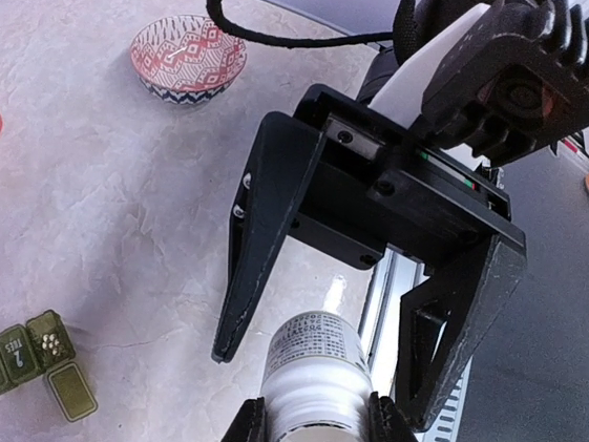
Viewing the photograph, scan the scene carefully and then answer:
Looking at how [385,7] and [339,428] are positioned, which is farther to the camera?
[385,7]

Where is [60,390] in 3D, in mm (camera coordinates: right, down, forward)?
(-174, 122, 216)

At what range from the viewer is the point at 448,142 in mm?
127

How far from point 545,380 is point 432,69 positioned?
42.0 centimetres

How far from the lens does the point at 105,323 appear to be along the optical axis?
0.263 metres

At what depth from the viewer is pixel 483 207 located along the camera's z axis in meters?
0.129

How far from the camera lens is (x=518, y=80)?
2.87 inches

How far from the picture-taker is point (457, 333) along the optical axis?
0.365ft

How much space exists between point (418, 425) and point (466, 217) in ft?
0.248

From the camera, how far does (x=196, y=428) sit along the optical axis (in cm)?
24.9

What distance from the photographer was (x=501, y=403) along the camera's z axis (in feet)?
1.046

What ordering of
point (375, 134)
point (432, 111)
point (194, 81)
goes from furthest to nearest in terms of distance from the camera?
point (194, 81), point (375, 134), point (432, 111)

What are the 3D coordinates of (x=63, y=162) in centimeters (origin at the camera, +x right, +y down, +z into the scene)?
(-22.1, -5.7, 30.6)

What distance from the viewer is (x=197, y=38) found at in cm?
37.0

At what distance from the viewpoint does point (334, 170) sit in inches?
5.50

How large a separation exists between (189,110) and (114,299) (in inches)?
8.04

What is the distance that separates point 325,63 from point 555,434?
0.558 metres

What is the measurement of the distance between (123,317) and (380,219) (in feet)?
0.736

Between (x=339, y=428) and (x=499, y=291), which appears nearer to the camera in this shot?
(x=339, y=428)

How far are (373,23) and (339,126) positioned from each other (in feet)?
1.697

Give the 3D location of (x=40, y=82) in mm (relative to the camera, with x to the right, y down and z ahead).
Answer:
(-289, -158, 333)

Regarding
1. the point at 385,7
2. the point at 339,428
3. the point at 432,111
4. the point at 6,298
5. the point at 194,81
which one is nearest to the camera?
the point at 339,428

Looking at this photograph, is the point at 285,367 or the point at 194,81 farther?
the point at 194,81
